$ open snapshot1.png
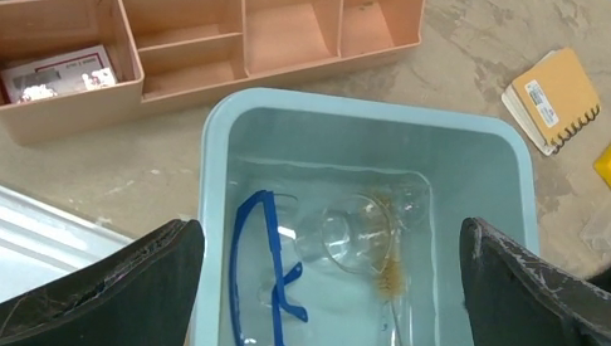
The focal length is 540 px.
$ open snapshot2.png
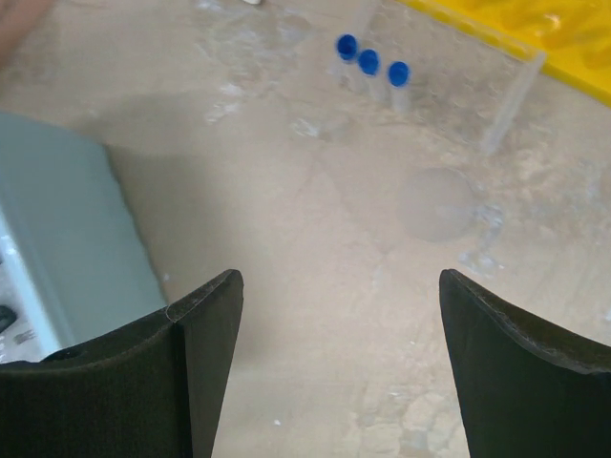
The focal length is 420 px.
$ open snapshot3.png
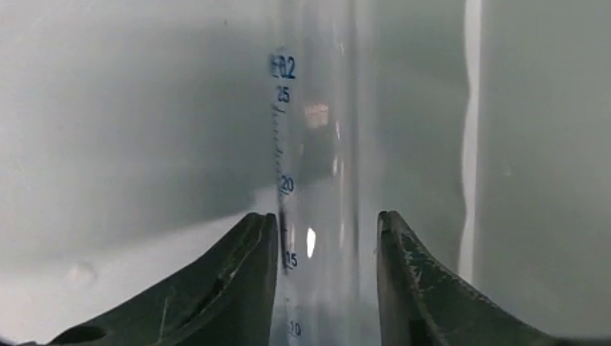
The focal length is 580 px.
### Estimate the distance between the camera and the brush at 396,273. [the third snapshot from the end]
429 mm

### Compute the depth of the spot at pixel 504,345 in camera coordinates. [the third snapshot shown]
68 mm

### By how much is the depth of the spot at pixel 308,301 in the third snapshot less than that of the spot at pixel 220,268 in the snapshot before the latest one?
213 mm

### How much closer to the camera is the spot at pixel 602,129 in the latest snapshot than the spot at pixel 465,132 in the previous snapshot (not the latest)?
120 mm

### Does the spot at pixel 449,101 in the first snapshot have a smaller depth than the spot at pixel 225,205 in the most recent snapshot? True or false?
false

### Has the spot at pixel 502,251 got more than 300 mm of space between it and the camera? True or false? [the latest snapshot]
false

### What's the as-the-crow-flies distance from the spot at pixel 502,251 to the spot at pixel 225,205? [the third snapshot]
106 mm

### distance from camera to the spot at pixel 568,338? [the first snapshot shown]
73 mm

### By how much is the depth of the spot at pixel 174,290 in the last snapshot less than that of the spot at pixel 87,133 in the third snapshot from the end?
313 mm

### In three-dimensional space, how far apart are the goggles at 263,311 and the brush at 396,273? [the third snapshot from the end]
107 mm

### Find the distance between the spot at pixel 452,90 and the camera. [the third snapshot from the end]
519 mm

